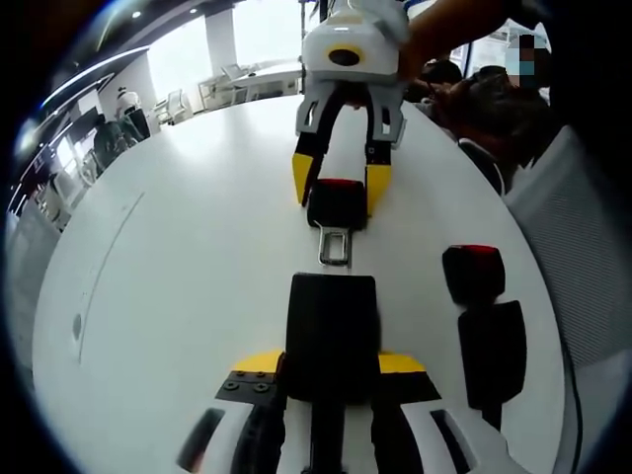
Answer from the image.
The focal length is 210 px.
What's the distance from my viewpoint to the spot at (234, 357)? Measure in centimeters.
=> 12.1 centimeters
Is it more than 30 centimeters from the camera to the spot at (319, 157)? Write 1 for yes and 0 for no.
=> 0
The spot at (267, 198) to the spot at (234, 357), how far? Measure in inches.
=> 6.1 inches
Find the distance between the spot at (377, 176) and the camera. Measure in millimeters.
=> 167 millimeters
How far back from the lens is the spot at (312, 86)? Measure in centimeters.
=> 15.3 centimeters
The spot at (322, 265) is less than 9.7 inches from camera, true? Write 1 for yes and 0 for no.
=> 1
